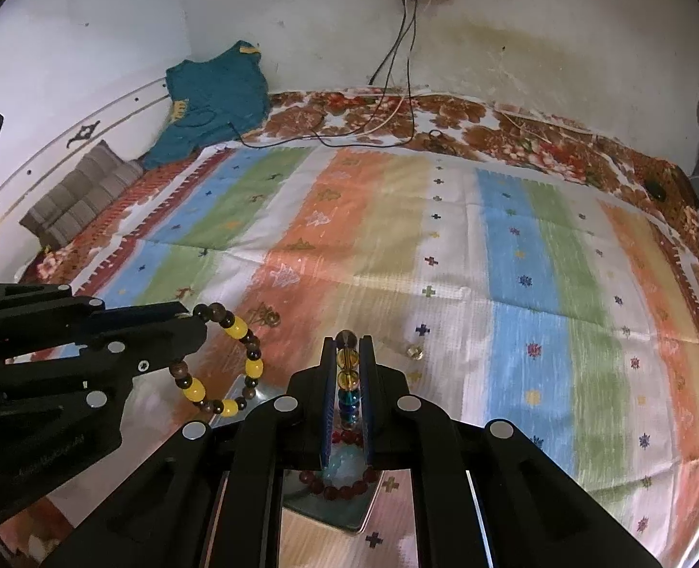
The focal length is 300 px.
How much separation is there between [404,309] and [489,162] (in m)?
0.490

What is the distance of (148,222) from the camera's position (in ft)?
1.694

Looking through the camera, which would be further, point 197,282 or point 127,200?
point 127,200

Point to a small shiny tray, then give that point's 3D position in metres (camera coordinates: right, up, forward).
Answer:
(353, 516), at (0.003, -0.201, 0.198)

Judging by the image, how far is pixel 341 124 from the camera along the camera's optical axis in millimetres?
751

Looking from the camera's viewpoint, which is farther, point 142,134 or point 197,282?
point 142,134

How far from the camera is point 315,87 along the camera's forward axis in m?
0.911

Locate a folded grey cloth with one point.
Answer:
(79, 193)

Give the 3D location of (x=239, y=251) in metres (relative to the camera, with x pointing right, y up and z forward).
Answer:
(-0.167, 0.049, 0.426)

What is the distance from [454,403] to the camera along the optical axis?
0.883ft

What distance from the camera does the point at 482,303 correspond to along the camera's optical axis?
34.1 cm

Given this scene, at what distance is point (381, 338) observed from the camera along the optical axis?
0.330 m

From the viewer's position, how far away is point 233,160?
665 millimetres

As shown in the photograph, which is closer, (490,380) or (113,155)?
(490,380)

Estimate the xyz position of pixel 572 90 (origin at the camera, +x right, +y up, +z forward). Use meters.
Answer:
(0.720, 0.618, 0.592)

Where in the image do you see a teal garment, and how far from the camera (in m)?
(213, 92), 0.798 m

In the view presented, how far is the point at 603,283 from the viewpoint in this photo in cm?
35.5

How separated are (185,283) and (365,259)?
0.269 m

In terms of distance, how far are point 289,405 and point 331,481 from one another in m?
0.202

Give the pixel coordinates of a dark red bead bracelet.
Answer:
[339,485]

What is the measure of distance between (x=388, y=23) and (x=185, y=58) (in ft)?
2.809
